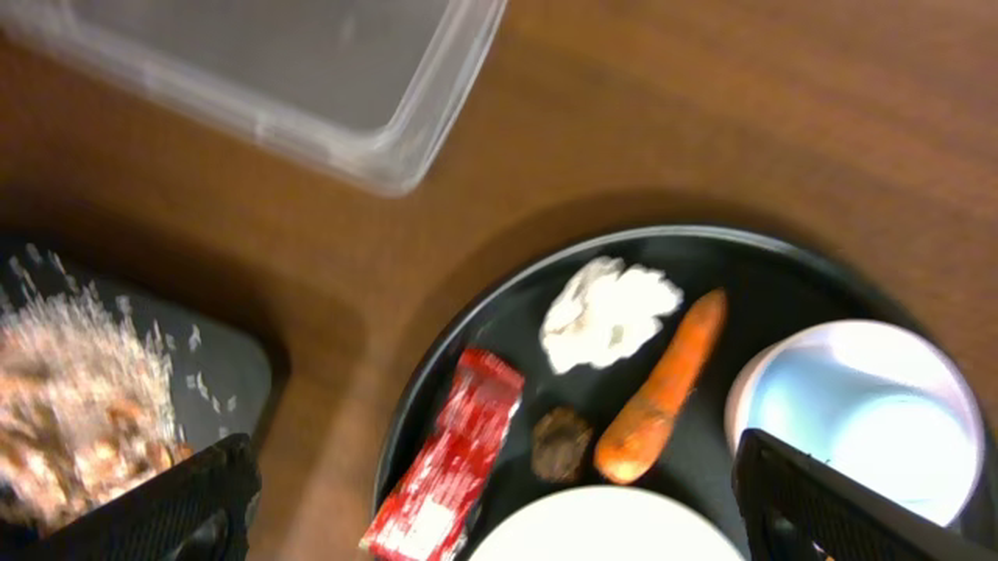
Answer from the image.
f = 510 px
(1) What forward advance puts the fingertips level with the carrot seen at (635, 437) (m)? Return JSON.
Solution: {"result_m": 0.149}
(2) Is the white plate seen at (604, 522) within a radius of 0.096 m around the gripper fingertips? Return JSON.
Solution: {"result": false}
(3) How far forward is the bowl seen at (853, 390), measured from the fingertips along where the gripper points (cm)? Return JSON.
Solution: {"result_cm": 12.8}
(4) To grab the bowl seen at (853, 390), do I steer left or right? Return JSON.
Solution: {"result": "right"}
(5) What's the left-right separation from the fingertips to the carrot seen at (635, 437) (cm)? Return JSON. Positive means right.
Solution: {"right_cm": 7.7}
